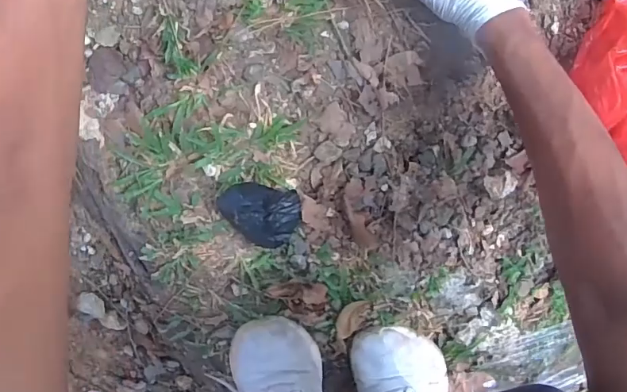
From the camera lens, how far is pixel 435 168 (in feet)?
1.628

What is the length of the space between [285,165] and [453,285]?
25.3 centimetres

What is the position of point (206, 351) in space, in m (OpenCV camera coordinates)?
(-0.129, 0.204, 0.602)

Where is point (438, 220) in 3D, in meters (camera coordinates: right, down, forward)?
(0.139, 0.030, 0.526)

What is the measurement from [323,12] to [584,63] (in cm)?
27.2

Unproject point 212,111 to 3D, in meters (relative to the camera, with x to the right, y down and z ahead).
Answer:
(-0.094, -0.079, 0.446)

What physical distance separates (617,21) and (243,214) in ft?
1.407

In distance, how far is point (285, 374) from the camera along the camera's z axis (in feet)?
1.938

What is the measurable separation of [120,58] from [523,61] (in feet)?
1.173

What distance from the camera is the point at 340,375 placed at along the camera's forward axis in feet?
2.148

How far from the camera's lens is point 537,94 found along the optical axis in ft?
1.103

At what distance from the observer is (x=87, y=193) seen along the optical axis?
476mm

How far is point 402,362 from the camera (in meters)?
0.579

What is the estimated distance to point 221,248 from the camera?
52.6 cm

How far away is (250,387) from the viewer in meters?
0.586

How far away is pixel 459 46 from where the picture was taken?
1.461 ft
